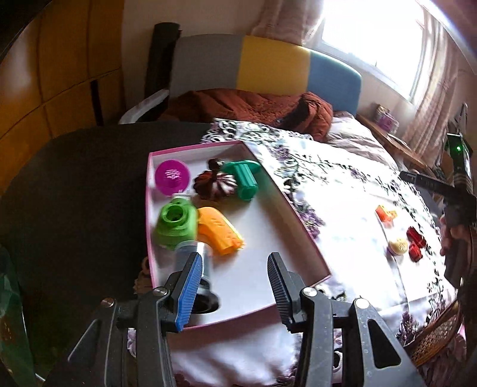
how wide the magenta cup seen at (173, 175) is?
5.5 centimeters.
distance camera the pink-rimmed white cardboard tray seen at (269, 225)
25.9 centimeters.
